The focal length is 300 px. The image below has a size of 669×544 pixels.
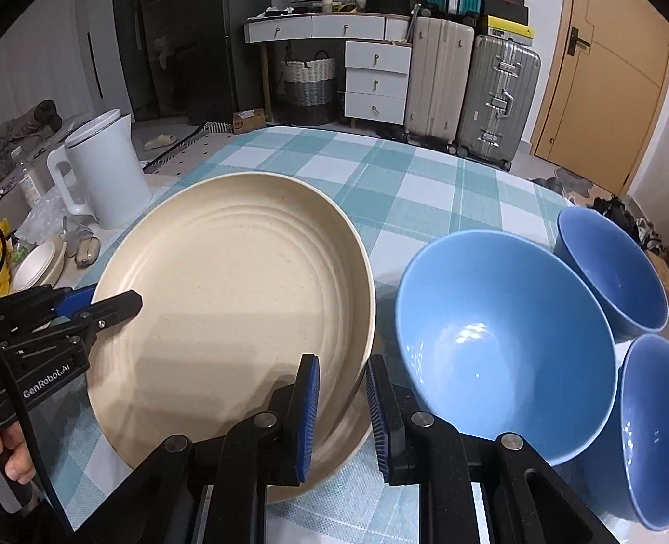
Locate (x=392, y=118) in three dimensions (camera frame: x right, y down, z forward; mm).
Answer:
(352, -959, 1648)

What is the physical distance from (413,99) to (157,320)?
1.79m

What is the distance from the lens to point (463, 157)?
1.60 metres

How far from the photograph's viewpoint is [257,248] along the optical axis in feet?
0.61

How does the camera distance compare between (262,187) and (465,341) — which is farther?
(465,341)

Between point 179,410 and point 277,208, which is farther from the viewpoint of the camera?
point 277,208

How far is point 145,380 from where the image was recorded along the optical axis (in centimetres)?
15.7

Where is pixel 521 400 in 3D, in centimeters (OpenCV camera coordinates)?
(16.4, 11.0, 20.3)

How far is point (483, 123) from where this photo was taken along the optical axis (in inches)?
55.38

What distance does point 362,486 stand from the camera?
176mm

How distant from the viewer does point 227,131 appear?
1.87 m

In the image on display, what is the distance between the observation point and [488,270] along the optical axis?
0.770 feet

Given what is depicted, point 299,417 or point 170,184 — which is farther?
point 170,184

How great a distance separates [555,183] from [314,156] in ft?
5.29

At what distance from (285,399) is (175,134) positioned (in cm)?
250.9

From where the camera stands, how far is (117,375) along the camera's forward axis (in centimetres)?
15.5

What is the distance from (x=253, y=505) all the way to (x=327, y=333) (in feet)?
0.38

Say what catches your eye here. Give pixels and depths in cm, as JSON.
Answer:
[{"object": "large blue bowl", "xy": [505, 339], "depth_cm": 24.1}]
